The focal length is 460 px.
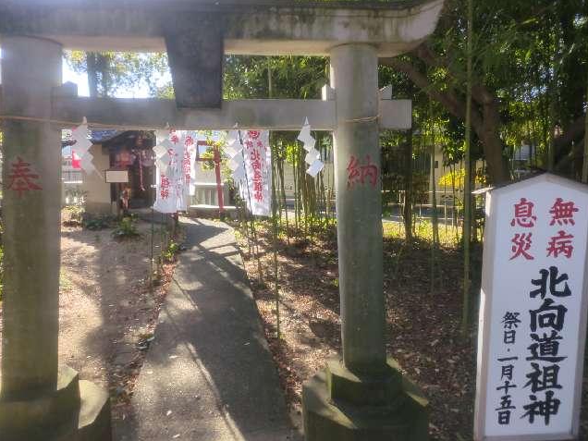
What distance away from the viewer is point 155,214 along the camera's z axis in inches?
530

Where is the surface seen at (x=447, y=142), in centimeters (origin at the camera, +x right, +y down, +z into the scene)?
(287, -145, 864)

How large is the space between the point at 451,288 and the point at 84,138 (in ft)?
18.1

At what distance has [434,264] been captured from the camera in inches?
306

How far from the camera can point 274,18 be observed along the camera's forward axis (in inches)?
122

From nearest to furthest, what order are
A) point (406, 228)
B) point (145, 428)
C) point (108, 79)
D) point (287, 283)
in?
1. point (145, 428)
2. point (287, 283)
3. point (406, 228)
4. point (108, 79)

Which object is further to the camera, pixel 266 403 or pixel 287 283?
pixel 287 283

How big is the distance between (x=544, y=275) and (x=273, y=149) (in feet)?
24.9

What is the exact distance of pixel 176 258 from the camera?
9.38 meters

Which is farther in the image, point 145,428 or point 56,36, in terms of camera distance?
point 145,428

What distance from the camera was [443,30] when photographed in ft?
18.8

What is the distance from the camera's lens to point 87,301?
23.2 ft

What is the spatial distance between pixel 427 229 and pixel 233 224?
5588 millimetres

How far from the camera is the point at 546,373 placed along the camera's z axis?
10.3 ft

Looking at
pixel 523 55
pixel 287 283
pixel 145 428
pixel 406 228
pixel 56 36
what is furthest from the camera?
pixel 406 228

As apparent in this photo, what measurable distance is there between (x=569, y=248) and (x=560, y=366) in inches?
32.3

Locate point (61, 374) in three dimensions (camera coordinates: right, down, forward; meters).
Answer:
(-1.60, 1.06, 3.18)

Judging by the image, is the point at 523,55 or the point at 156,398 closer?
the point at 156,398

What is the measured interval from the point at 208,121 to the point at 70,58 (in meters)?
13.7

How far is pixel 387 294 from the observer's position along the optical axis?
6.90 meters

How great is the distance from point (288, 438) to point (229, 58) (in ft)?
23.0

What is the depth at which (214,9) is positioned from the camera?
3036mm

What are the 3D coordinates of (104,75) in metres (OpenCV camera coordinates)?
(-7.06, -5.39, 17.23)
